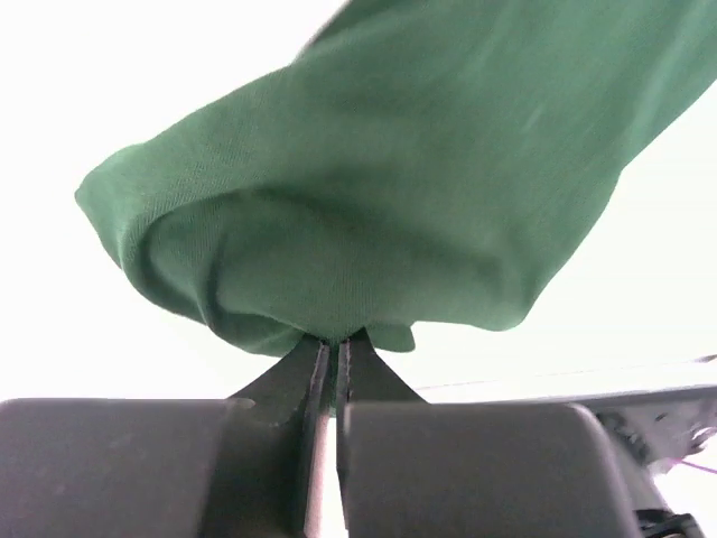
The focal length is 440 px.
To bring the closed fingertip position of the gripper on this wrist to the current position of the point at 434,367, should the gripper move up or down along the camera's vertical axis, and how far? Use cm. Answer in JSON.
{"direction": "down", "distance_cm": 3.5}

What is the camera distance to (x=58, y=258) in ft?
0.612

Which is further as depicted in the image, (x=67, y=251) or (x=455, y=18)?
(x=67, y=251)

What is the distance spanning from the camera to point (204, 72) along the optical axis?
5.86 inches

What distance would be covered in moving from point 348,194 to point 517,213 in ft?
0.232

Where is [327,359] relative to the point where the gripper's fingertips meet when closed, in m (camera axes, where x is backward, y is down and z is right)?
(0.048, 0.003, -0.001)

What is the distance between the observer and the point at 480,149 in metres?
0.157

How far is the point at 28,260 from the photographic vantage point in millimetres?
186

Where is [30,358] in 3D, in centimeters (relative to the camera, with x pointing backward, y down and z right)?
(-21.9, 4.2, -16.6)

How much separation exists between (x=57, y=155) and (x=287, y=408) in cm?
15.0

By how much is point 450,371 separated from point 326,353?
16.1 centimetres

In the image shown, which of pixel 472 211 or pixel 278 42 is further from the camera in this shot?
pixel 472 211

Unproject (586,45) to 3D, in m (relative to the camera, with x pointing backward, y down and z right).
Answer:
(-0.140, -0.074, 0.073)

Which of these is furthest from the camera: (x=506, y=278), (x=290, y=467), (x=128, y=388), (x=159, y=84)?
(x=128, y=388)

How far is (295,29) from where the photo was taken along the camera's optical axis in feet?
0.468

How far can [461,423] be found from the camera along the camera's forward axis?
0.033 metres

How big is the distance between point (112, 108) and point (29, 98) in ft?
0.087

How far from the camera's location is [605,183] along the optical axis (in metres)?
0.176

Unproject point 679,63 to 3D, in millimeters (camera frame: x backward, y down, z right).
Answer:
(-146, -71, 108)

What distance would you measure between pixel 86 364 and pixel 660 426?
0.358m

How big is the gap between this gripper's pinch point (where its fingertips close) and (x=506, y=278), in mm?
87

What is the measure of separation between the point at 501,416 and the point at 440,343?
207 mm

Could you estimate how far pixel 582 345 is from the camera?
0.245m

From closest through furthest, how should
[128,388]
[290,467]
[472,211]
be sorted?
[290,467], [472,211], [128,388]

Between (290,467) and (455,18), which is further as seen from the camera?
(455,18)

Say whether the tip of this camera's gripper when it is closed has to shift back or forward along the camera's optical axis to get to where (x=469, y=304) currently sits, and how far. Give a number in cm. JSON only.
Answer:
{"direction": "forward", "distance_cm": 4.6}

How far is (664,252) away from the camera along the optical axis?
21.0cm
